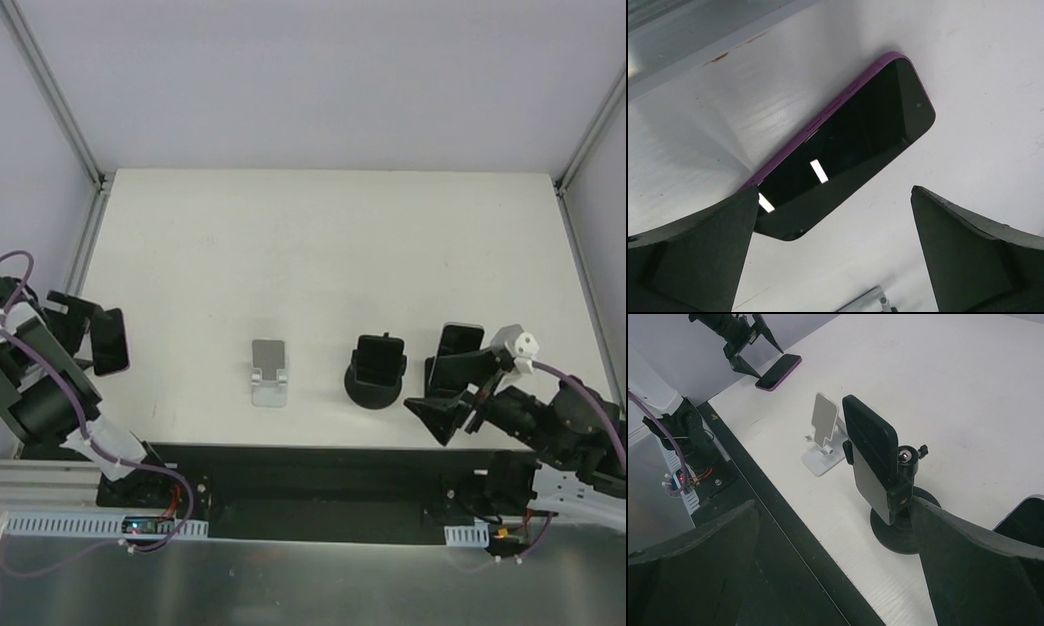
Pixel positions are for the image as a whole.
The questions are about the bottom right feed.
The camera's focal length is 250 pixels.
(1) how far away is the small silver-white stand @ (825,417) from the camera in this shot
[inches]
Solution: 17.2 inches.
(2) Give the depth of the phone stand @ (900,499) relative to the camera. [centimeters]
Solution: 23.2 centimeters.
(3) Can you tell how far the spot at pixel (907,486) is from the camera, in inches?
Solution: 8.9 inches.
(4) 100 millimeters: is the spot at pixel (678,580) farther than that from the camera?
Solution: No.
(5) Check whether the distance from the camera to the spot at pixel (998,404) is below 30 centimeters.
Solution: No.
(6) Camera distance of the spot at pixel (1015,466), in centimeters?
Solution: 41.0 centimeters.
